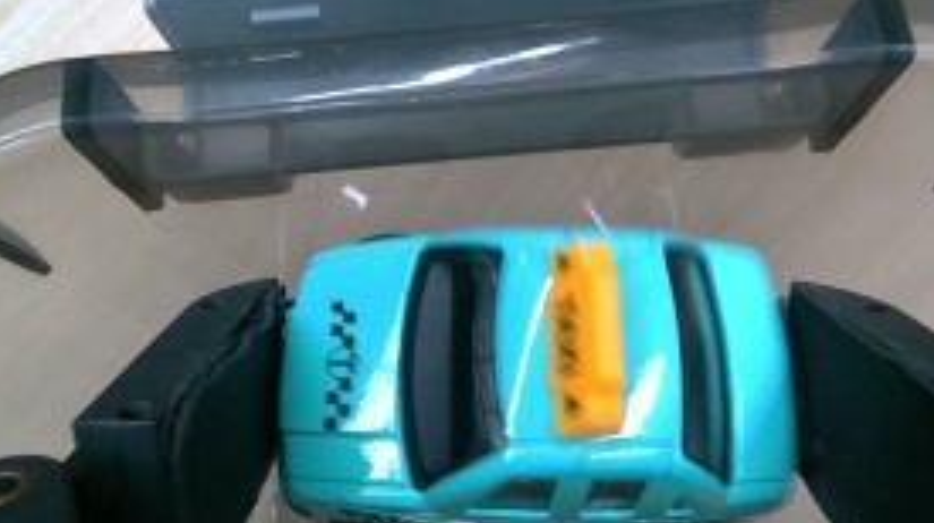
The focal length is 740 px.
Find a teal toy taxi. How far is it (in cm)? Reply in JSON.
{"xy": [534, 385], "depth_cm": 8.1}
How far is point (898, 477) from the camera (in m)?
0.07
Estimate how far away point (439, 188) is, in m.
0.22
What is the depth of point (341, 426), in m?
0.09
